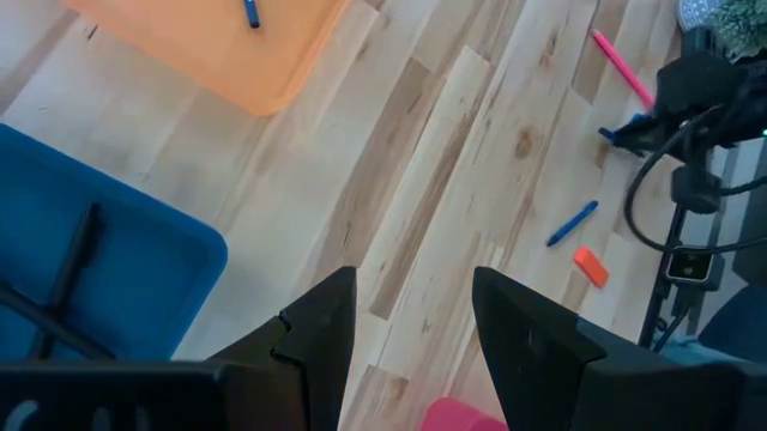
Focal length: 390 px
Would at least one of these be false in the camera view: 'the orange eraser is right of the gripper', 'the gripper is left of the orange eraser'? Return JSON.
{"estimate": "no"}
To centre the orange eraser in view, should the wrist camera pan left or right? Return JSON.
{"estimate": "right"}
